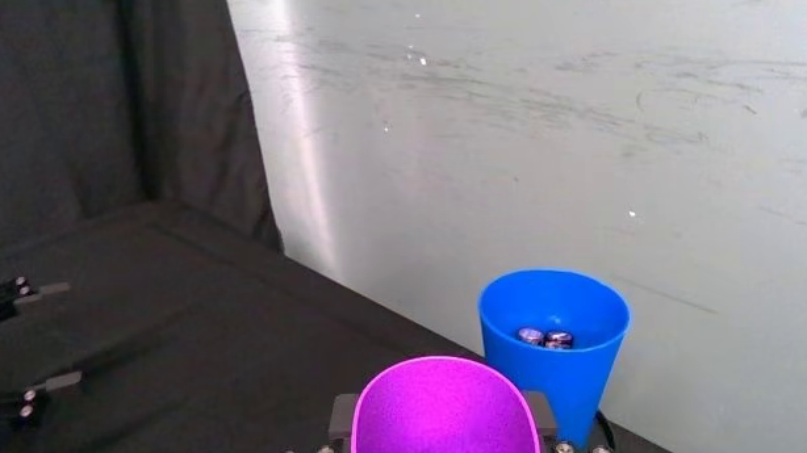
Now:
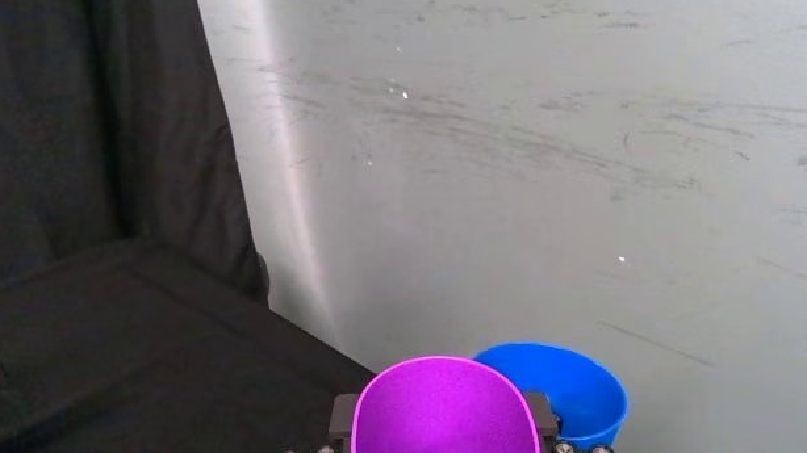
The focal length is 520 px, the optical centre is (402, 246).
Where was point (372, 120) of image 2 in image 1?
[389, 86]
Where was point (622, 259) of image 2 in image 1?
[631, 214]
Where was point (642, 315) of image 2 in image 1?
[650, 268]
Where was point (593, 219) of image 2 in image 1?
[605, 177]
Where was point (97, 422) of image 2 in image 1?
[144, 357]
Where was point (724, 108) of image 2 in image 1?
[733, 64]
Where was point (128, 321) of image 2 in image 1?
[162, 272]
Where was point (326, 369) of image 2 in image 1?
[355, 313]
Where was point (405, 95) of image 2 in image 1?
[423, 61]
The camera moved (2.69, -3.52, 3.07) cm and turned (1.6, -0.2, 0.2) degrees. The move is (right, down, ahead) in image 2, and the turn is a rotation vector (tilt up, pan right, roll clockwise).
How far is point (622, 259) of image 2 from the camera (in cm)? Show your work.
In image 1: (631, 214)
Lens distortion: small
With the camera's turn undone = (631, 214) rotated by (-1.6, 0.2, -0.2) degrees = (633, 228)
Parallax in y = 228 − 259 = -31 px
Pixels from centre = 228 − 246 = -18 px
Depth = (focal length × move down − pixels from centre × move ahead) / parallax = (520 × (-3.52) − (-18) × 3.07) / (-31) = (-1830.4 − (-55.26)) / (-31) = -1775.14 / (-31) = 57.3 cm
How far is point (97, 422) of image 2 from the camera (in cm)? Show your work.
In image 1: (144, 357)
Lens distortion: small
With the camera's turn undone = (144, 357) rotated by (-1.6, 0.2, -0.2) degrees = (145, 373)
Parallax in y = 373 − 422 = -49 px
Pixels from centre = 373 − 246 = 127 px
Depth = (focal length × move down − pixels from centre × move ahead) / parallax = (520 × (-3.52) − 127 × 3.07) / (-49) = (-1830.4 − 389.89) / (-49) = -2220.29 / (-49) = 45.3 cm
